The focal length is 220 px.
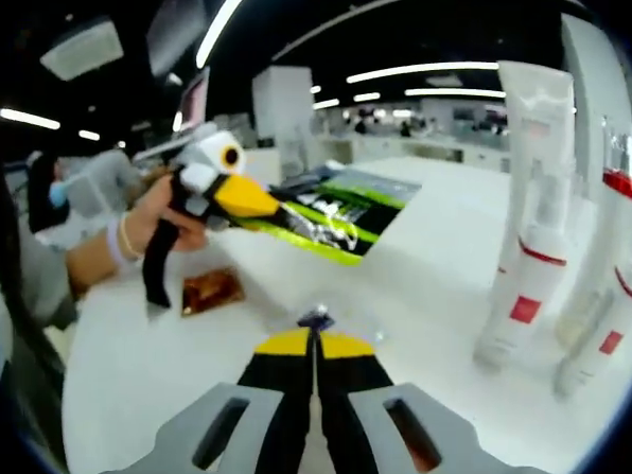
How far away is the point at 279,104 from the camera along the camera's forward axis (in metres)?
3.758

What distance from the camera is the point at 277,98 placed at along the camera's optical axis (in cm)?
368.9

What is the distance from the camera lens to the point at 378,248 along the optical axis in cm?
24.2

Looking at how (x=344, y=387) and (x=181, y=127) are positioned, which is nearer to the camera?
(x=344, y=387)

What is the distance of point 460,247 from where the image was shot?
0.723ft

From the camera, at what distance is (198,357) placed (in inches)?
5.04

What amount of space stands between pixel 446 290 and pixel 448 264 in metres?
0.041

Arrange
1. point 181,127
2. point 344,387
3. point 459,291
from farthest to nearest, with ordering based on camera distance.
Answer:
point 181,127 > point 459,291 > point 344,387

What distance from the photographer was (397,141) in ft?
7.872

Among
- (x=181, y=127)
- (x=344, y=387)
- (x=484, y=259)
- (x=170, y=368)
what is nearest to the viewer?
(x=344, y=387)

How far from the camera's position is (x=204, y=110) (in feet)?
1.907

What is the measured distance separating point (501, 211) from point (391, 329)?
0.336 m

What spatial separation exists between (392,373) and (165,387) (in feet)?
0.485

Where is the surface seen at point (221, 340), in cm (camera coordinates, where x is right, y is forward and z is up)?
(-7.0, 14.4, -7.7)

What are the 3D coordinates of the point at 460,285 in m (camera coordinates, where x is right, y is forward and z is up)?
(0.127, 0.166, -0.043)

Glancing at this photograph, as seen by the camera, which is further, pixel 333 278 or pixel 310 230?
pixel 333 278

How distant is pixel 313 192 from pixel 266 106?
456.6 centimetres

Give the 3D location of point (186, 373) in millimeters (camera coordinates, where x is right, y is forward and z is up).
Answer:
(-88, 114, -94)

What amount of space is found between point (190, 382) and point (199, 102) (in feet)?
2.640

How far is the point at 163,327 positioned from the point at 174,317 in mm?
15

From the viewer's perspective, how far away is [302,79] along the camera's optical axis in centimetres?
373.3

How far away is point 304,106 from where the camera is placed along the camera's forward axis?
3.972m

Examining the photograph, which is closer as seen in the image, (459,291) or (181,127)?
(459,291)
